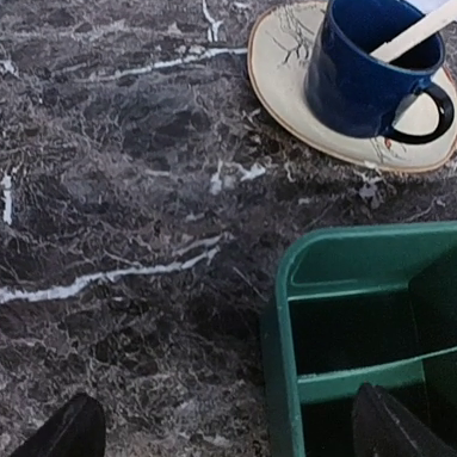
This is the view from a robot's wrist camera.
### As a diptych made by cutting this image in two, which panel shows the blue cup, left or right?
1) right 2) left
1

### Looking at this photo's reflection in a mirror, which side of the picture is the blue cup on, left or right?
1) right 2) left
2

